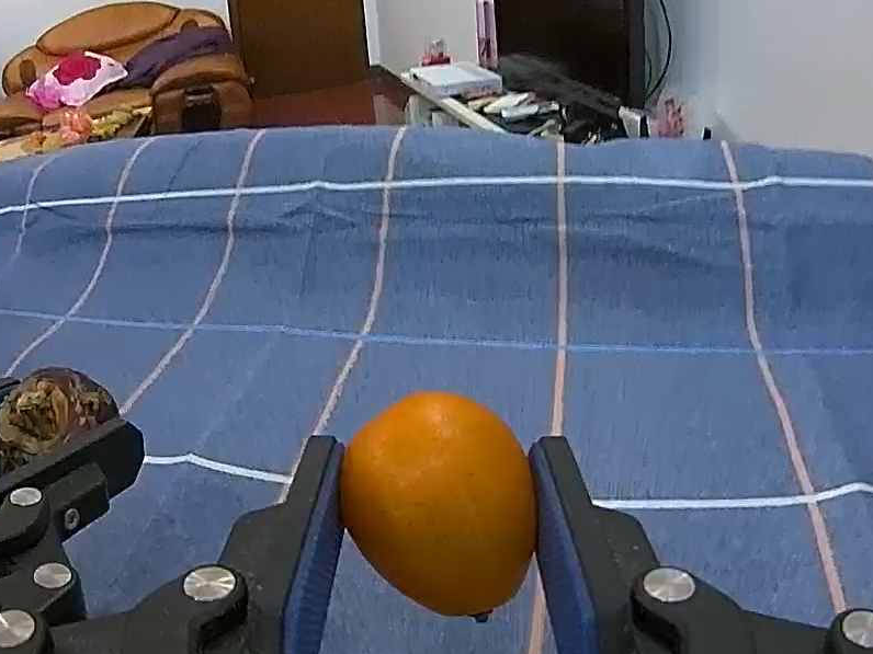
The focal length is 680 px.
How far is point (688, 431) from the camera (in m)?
0.23
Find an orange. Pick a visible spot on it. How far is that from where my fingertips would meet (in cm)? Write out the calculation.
Where the fingertips would meet: at (436, 466), depth: about 12.9 cm
Orange: at (441, 503), depth: about 9.9 cm
Forward = object depth - fingertip depth = 9.9 - 12.9 = -3.0 cm
Right of the fingertips: about 0.1 cm
Down from the fingertips: about -0.2 cm
Straight-line distance = sqrt(forward^2 + right^2 + down^2) = sqrt((-3.0)^2 + 0.1^2 + (-0.2)^2) = 3.0 cm
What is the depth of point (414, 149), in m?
0.35
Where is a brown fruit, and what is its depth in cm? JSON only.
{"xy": [54, 404], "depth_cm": 14.9}
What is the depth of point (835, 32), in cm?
100.3
